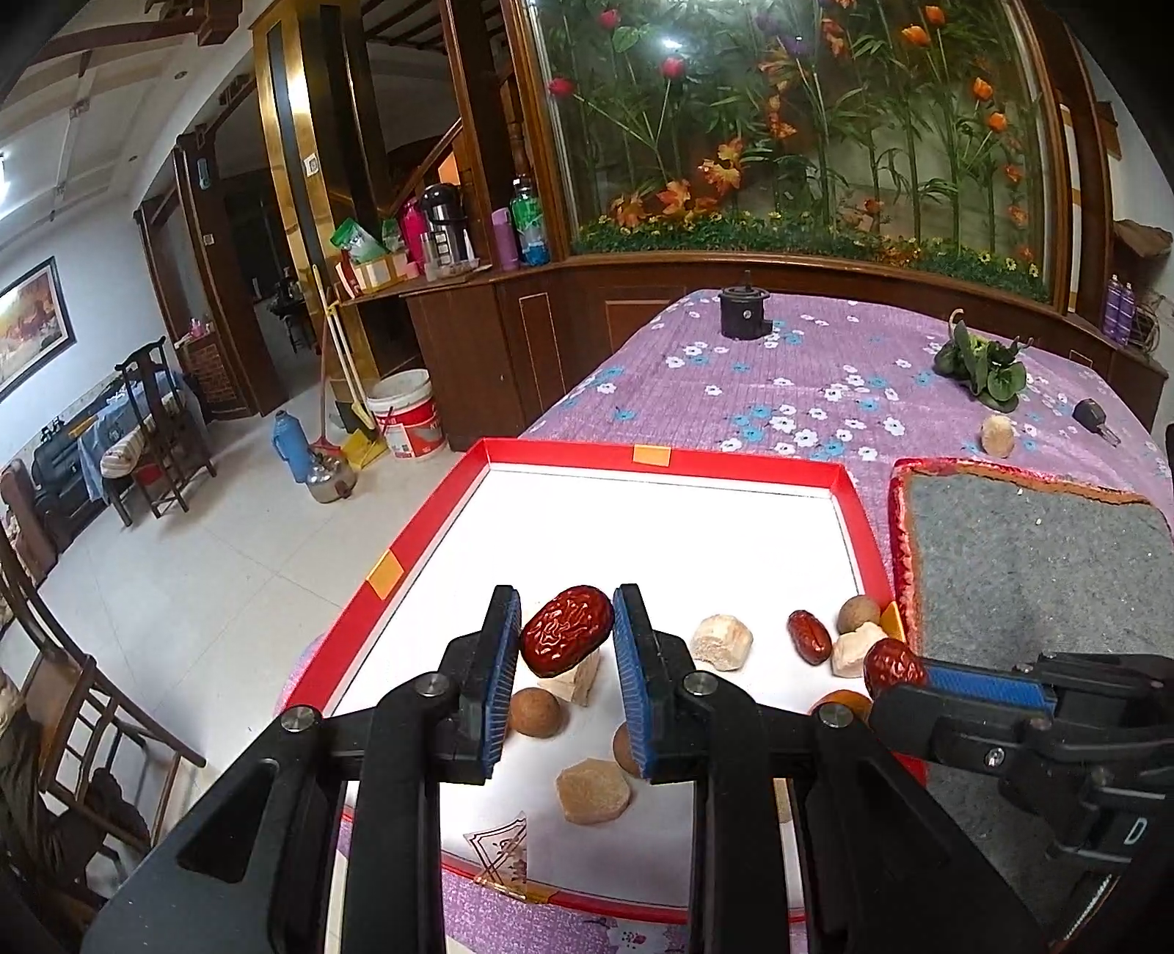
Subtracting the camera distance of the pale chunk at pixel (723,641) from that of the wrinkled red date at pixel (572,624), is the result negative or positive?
negative
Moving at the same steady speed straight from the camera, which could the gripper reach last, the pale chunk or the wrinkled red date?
the pale chunk
